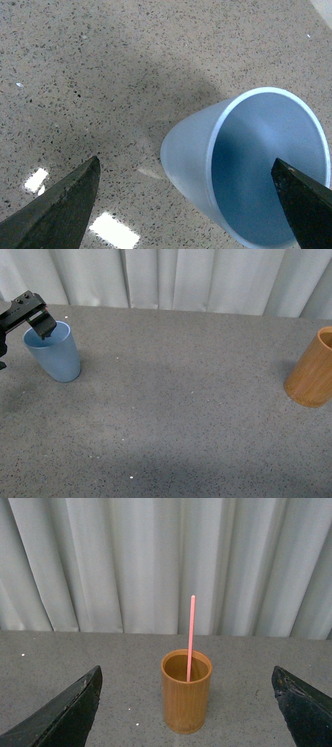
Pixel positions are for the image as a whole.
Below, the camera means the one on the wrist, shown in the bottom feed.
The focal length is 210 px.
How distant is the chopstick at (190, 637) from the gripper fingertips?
261 millimetres.
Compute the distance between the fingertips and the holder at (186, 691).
226 millimetres.
